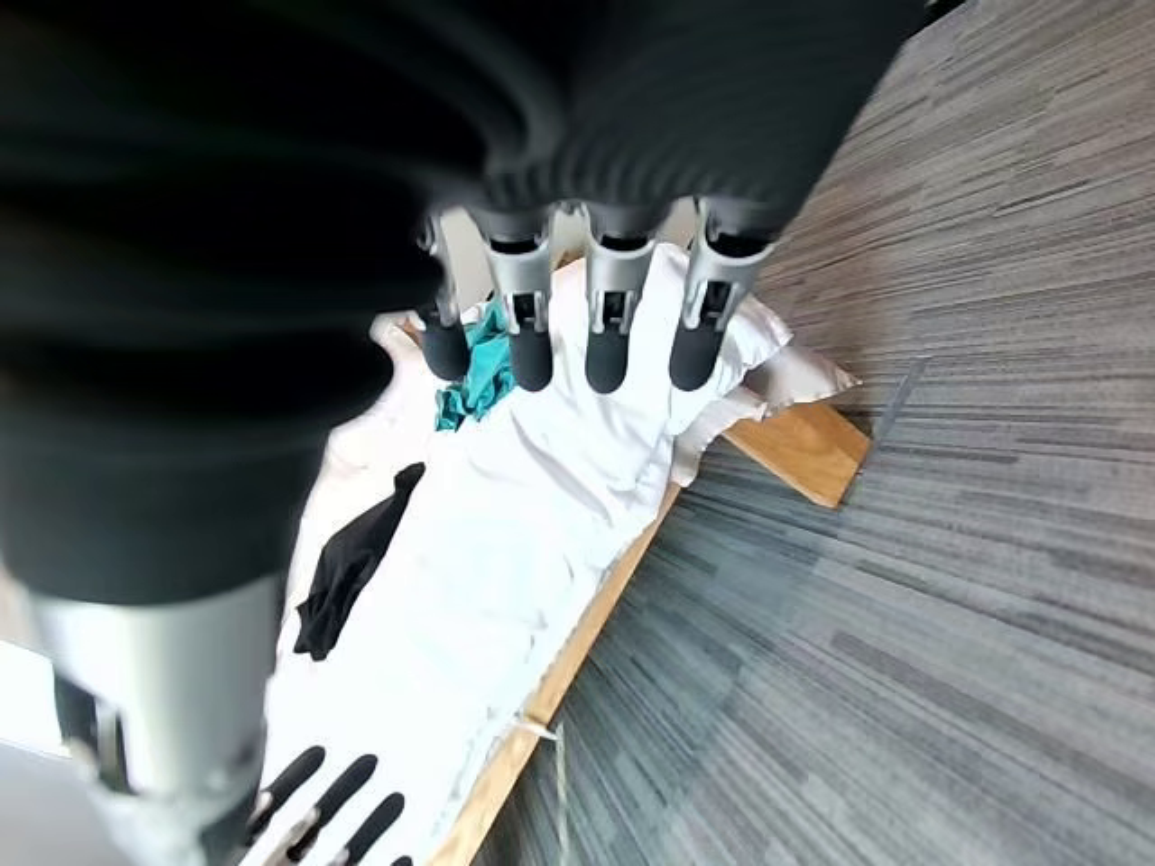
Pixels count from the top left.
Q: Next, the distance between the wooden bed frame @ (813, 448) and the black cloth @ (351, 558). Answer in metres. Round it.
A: 0.72 m
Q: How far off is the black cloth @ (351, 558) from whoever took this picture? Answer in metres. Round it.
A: 0.82 m
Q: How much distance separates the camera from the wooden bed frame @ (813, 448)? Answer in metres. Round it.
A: 0.89 m
